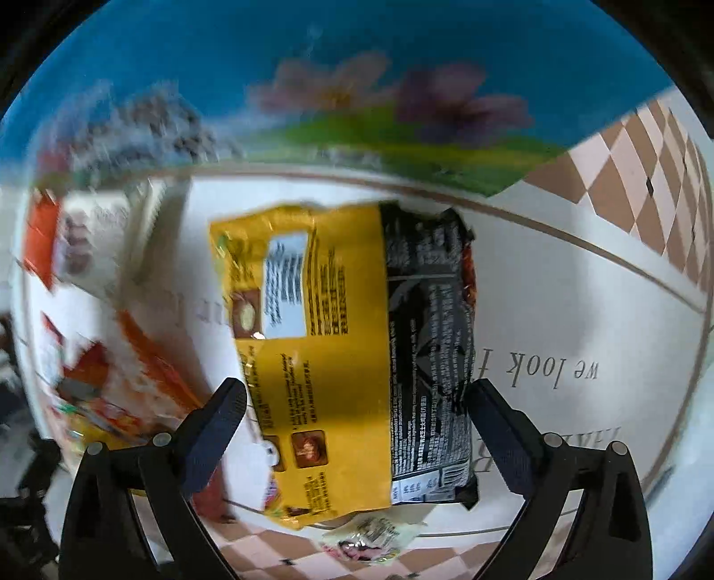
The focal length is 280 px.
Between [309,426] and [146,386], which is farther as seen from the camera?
[146,386]

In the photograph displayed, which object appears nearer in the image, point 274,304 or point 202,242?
point 274,304

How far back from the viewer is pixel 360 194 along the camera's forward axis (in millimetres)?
112

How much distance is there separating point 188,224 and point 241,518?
18.7 cm

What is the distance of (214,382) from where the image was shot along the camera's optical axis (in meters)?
0.122

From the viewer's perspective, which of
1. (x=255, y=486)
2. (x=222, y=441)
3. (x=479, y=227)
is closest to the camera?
(x=222, y=441)

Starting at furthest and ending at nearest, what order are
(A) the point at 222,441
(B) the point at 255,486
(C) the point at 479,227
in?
(B) the point at 255,486 → (C) the point at 479,227 → (A) the point at 222,441

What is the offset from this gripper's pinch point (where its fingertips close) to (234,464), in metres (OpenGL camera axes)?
(-0.069, -0.056, 0.000)

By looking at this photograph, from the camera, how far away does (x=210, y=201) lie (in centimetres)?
11.3

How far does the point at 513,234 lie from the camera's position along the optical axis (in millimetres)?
103

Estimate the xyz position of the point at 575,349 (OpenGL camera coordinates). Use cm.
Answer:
(11.4, -2.4, -10.8)

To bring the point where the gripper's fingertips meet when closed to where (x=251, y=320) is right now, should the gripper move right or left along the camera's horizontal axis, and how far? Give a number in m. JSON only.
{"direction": "left", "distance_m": 0.034}

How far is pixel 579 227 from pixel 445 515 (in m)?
0.178

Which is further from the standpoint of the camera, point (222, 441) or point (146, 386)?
point (146, 386)

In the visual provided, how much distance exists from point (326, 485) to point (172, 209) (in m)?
0.145

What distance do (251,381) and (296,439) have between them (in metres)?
0.026

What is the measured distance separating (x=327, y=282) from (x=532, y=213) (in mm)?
95

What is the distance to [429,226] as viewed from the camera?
91 mm

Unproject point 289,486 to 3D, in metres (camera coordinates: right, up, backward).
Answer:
(-0.025, -0.071, -0.089)

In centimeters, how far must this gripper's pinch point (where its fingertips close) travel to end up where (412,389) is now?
4.4

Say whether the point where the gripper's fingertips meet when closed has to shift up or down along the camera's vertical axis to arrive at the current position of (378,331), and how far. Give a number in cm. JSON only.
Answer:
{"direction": "up", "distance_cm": 2.7}

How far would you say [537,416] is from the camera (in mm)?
114

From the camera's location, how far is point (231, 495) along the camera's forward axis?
133 millimetres

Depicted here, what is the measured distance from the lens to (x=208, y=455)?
0.219 ft

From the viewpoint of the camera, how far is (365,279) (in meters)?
0.086

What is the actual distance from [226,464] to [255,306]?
11.2 cm

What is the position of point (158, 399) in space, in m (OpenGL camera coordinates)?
(-0.107, -0.053, -0.119)
